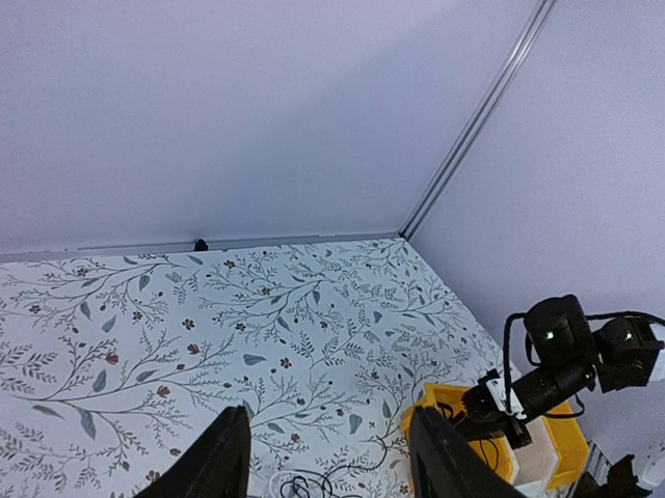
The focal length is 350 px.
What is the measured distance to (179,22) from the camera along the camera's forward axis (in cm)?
33.3

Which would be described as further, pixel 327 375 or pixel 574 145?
pixel 574 145

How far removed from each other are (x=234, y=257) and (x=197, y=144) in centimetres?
20.2

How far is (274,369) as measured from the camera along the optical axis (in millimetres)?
451

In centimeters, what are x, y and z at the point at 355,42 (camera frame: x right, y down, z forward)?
(4.1, -30.8, 47.9)

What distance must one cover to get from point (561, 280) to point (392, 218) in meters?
0.444

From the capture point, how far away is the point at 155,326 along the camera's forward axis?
1.365 ft

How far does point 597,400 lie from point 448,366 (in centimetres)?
40.5

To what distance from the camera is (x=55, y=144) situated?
1.116 feet

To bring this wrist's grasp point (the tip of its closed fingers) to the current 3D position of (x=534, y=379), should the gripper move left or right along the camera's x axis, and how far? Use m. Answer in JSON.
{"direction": "right", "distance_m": 0.244}

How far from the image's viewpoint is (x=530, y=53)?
2.158 ft

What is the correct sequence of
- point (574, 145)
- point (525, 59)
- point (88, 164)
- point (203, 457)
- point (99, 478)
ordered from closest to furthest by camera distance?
point (203, 457) → point (99, 478) → point (88, 164) → point (574, 145) → point (525, 59)

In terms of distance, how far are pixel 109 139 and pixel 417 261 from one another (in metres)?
0.697

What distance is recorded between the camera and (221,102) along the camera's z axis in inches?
17.42

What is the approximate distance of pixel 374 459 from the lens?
1.304 ft

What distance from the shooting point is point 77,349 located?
335 mm

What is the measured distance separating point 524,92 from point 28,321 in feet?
3.303

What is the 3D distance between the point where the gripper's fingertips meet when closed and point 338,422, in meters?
0.377

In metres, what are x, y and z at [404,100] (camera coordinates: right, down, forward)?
(0.142, -0.271, 0.620)

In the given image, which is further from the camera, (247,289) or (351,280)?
(351,280)

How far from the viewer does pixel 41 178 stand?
354mm

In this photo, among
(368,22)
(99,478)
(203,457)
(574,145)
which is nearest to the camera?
(203,457)

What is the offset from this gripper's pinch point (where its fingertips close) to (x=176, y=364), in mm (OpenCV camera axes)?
(-187, 96, 295)

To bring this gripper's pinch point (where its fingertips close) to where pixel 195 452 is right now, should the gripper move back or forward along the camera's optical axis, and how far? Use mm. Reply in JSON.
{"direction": "back", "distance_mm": 27}

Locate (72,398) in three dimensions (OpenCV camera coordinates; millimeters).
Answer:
(-280, 169, 290)

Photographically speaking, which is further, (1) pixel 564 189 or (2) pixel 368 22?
(1) pixel 564 189

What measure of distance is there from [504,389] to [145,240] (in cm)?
55.1
